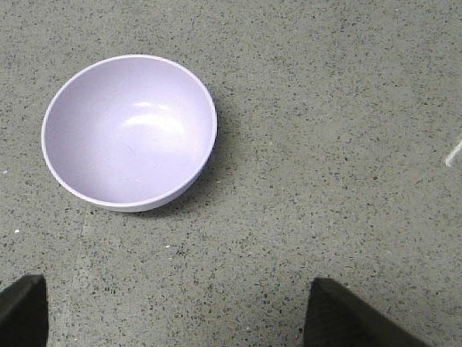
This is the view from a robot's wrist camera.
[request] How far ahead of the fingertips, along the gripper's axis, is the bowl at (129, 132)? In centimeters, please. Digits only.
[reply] 27.5
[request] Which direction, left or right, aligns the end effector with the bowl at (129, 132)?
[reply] left
